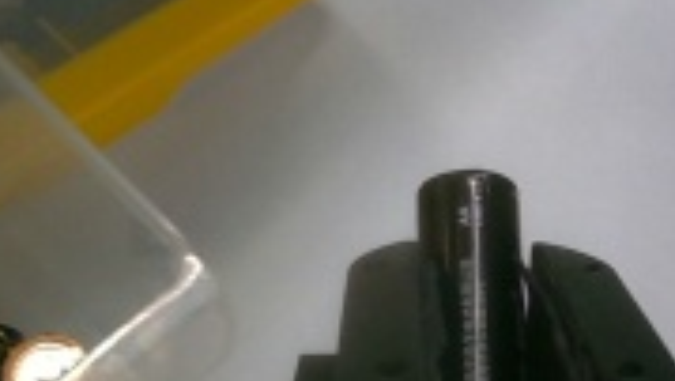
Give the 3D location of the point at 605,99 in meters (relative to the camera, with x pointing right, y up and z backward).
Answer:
(0.101, 0.034, -0.305)

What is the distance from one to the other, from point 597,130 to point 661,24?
0.222 feet

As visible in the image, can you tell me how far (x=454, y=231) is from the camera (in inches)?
4.06

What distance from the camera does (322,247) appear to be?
0.251 metres

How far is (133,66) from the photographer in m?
0.238

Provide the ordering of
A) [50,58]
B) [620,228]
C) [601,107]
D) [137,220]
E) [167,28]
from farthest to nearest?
[601,107] → [620,228] → [167,28] → [50,58] → [137,220]

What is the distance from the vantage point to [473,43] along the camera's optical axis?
11.98 inches

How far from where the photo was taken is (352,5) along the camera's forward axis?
0.300m

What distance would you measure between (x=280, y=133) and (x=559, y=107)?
0.344 ft

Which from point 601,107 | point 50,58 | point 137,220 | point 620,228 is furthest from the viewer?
point 601,107

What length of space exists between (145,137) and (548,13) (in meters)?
0.163

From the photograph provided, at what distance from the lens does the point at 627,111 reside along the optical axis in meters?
0.305

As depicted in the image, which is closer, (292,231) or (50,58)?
(50,58)

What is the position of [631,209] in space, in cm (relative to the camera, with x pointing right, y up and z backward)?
(10.4, -0.7, -28.3)

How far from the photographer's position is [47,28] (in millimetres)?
215

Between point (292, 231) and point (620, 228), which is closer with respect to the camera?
point (292, 231)

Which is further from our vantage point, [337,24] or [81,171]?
[337,24]

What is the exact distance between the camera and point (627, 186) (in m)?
0.288

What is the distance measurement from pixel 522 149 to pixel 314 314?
0.326 feet

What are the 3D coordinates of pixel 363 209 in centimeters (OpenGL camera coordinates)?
(0.9, -0.6, -26.0)

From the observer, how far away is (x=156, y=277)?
5.44 inches

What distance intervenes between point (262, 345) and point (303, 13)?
12.2cm
